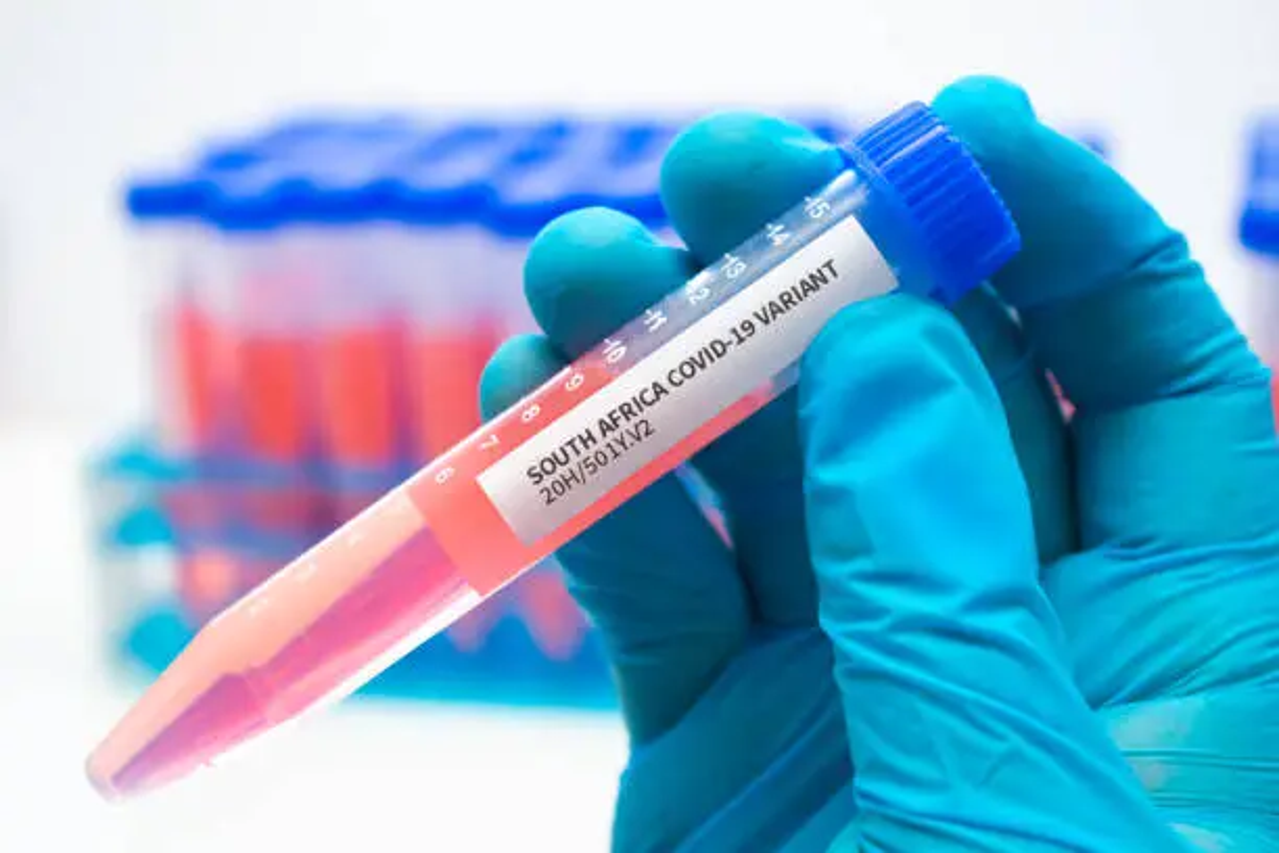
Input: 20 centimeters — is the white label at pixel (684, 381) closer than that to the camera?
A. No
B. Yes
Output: A.
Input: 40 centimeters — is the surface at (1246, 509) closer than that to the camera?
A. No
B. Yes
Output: B.
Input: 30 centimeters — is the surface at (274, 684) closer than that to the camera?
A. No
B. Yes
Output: B.
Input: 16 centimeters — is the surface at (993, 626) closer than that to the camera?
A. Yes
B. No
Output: B.
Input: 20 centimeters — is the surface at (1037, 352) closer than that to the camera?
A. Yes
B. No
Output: B.
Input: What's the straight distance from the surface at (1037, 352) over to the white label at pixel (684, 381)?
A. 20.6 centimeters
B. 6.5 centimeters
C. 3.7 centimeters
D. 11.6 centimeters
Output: B.
